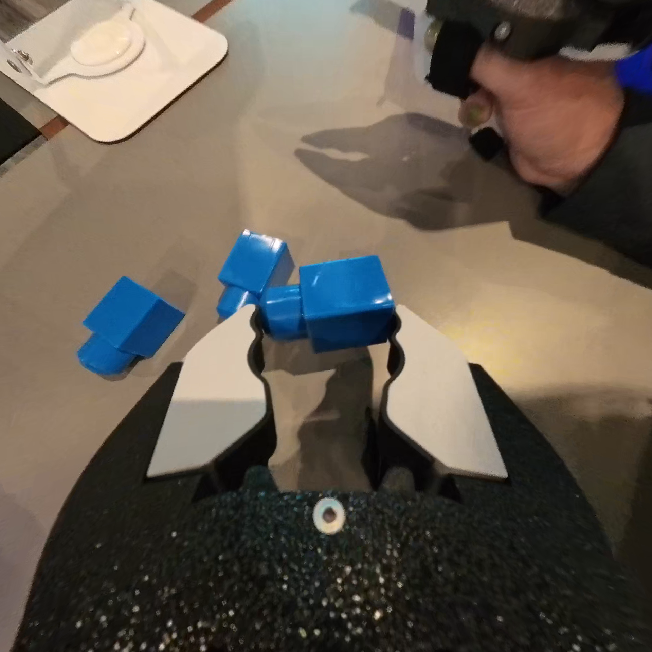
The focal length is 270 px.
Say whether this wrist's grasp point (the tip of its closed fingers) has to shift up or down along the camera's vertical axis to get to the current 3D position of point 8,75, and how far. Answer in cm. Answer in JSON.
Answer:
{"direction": "up", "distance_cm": 25.0}

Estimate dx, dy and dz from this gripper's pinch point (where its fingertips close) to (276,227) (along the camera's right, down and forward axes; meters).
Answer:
(-0.039, -0.068, 0.070)

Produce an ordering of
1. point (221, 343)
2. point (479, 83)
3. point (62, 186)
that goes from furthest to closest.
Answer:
point (62, 186), point (479, 83), point (221, 343)

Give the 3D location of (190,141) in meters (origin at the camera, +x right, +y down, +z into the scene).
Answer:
(-0.122, -0.166, 0.246)

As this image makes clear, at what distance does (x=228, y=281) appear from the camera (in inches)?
6.61

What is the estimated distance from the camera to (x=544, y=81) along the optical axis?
5.30 inches

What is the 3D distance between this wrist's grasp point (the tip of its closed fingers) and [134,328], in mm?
117

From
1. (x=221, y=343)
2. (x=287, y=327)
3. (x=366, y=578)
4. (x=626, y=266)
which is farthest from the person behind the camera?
(x=626, y=266)

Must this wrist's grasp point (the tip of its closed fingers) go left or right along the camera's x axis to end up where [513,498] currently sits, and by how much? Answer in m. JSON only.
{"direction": "right", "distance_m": 0.038}

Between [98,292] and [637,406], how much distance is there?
365 millimetres

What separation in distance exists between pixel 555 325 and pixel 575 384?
0.125 ft

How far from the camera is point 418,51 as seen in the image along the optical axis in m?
0.154

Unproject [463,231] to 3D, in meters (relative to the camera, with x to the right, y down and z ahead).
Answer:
(0.101, -0.070, 0.202)

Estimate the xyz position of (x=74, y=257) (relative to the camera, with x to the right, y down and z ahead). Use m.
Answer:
(-0.200, -0.055, 0.218)

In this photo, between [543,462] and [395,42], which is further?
[395,42]

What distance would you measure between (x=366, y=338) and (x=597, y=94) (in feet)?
0.564

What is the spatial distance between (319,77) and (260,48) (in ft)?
0.255

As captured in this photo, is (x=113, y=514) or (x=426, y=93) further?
(x=426, y=93)

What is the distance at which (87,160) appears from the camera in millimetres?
247

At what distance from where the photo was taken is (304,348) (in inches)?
7.25

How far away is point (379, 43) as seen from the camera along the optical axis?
0.877 ft

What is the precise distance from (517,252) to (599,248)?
5.4 cm

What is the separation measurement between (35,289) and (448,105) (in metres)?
0.369

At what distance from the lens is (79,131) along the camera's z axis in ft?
0.848

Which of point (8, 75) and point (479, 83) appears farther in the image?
point (8, 75)

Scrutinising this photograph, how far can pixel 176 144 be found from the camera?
24.6 centimetres

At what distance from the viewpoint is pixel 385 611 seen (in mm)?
40
